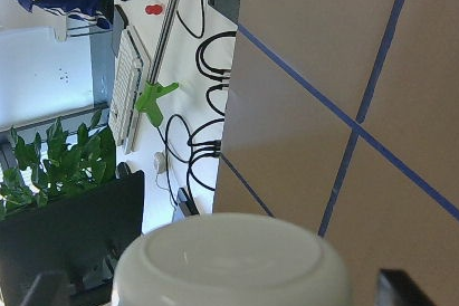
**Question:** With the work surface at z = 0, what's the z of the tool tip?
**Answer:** 0.320 meters

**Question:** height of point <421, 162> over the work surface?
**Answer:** 0.000 meters

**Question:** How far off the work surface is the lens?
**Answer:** 0.380 meters

